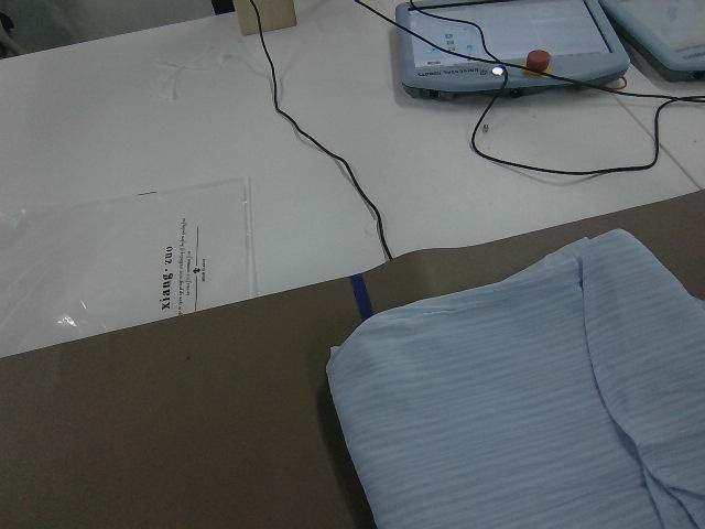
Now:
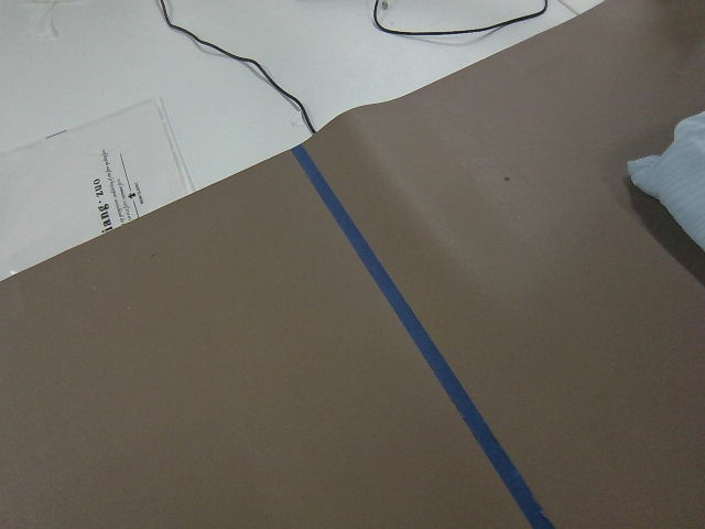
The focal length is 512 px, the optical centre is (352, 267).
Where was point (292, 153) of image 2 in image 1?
[350, 281]
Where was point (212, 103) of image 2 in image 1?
[295, 193]
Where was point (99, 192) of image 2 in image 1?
[168, 260]
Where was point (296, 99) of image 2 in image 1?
[375, 208]
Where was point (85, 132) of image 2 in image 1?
[173, 197]
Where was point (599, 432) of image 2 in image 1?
out of view
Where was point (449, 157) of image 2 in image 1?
[511, 326]
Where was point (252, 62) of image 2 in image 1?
[342, 161]
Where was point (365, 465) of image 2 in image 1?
out of view
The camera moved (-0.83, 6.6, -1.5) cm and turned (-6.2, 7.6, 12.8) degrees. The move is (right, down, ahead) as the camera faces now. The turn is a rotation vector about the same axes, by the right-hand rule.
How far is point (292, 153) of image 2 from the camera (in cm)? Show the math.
In image 1: (350, 281)
Lens distortion: small
With the camera's turn undone = (350, 281) rotated by (6.2, -7.6, -12.8) degrees = (279, 233)
Disparity in y = 233 − 153 = 80 px
Pixels from centre = 233 − 267 = -34 px
Depth = (focal length × move down − pixels from centre × move ahead) / disparity = (512 × 6.6 − (-34) × (-1.5)) / 80 = (3379.2 − 51) / 80 = 3328.2 / 80 = 41.6 cm
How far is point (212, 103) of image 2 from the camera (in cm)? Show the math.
In image 1: (295, 193)
Lens distortion: small
With the camera's turn undone = (295, 193) rotated by (6.2, -7.6, -12.8) degrees = (201, 156)
Disparity in y = 156 − 103 = 53 px
Pixels from centre = 156 − 267 = -111 px
Depth = (focal length × move down − pixels from centre × move ahead) / disparity = (512 × 6.6 − (-111) × (-1.5)) / 53 = (3379.2 − 166.5) / 53 = 3212.7 / 53 = 60.6 cm
